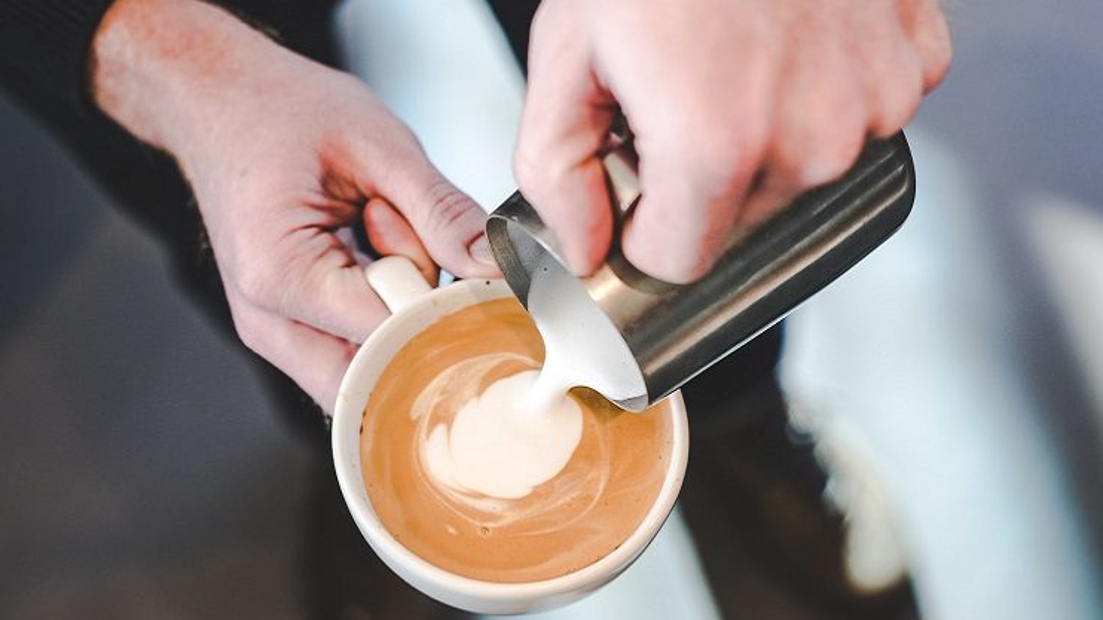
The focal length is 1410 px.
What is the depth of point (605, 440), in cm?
43.1
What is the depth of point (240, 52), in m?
0.468
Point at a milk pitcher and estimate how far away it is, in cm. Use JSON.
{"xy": [706, 310], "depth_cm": 35.0}
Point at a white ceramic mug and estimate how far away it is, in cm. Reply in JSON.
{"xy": [351, 480], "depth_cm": 40.4}
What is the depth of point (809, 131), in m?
0.312
